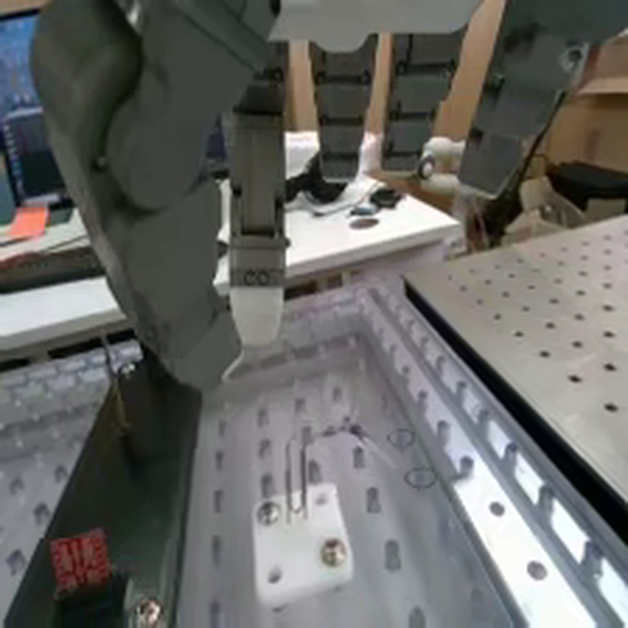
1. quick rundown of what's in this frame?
A grey robotic hand hangs over a translucent perforated surface with a small white block holding upright metal wire, with a cluttered white table behind.
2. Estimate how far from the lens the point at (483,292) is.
That's 33.3 cm.
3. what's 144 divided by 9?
144 divided by 9 is 16.
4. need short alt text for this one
Robotic hand above a small white fixture
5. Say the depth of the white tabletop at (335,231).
About 75.8 cm from the camera.
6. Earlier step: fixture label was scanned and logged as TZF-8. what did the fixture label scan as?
The fixture label scanned as TZF-8.
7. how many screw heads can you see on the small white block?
There are two screw heads on the white block.
